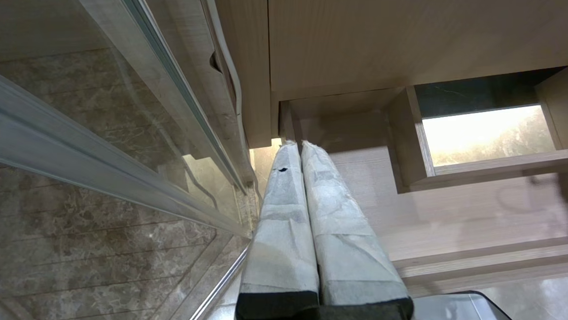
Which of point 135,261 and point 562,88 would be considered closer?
point 562,88

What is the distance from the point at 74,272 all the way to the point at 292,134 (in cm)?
77.1

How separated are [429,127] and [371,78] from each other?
34.6 cm

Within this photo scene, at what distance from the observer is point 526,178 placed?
0.79 m

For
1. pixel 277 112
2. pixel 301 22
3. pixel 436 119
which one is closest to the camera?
pixel 301 22

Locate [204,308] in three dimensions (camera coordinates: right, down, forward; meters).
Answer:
(-0.226, 0.418, 0.870)

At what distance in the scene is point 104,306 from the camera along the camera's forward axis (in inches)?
34.07

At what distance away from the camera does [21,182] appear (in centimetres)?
93.0

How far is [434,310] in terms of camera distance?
2.317 ft

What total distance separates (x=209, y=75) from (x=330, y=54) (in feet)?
0.61

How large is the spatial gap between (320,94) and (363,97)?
0.410 feet

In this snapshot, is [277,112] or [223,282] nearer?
[277,112]

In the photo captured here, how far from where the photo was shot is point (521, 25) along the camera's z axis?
472 mm

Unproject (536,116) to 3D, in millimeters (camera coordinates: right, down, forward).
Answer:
(641, -111, 845)

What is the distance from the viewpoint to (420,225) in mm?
743

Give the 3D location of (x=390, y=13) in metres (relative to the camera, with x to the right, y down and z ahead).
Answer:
(0.127, -0.176, 0.397)

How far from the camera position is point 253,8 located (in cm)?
35.2

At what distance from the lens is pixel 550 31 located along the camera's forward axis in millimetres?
504

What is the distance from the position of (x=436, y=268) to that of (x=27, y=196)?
1.15 meters

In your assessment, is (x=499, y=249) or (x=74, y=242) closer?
(x=499, y=249)

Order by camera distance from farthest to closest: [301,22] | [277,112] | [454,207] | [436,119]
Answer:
[436,119] → [454,207] → [277,112] → [301,22]

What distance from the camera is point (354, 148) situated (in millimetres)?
783

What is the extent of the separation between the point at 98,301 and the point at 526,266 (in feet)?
3.40
